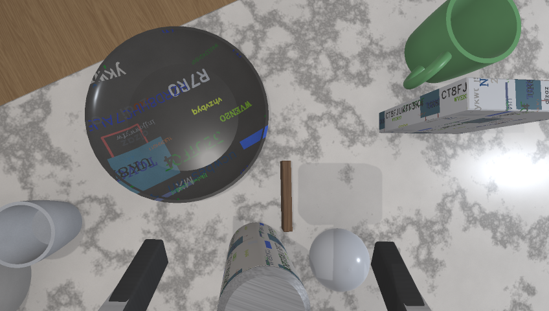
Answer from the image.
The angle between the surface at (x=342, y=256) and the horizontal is 24 deg.
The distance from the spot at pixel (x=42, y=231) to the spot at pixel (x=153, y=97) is 0.160 m.
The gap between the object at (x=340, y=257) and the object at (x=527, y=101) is 0.110 m.
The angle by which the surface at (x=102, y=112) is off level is 34 deg.
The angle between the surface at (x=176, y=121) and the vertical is 90 deg.
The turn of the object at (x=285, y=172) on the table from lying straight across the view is 89 deg.
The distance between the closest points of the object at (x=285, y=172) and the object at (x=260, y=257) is 0.007 m.
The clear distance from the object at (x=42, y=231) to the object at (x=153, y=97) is 0.047 m.
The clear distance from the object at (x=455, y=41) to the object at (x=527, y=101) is 0.017 m.
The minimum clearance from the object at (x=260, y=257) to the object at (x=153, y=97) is 0.041 m.
